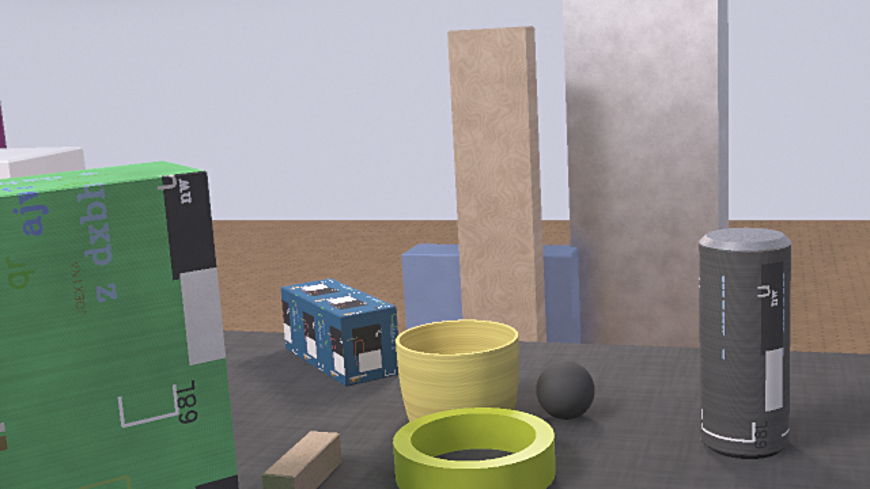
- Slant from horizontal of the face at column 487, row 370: 89 deg
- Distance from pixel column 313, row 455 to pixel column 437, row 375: 102 millimetres
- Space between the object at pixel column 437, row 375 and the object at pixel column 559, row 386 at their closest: 12 millimetres
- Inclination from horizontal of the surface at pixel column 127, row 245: 90 deg
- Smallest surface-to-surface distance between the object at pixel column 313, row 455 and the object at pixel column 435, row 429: 39 millimetres
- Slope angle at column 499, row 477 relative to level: 90 deg
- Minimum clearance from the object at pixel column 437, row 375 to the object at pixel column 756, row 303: 122 millimetres
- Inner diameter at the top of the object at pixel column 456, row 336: 80 millimetres
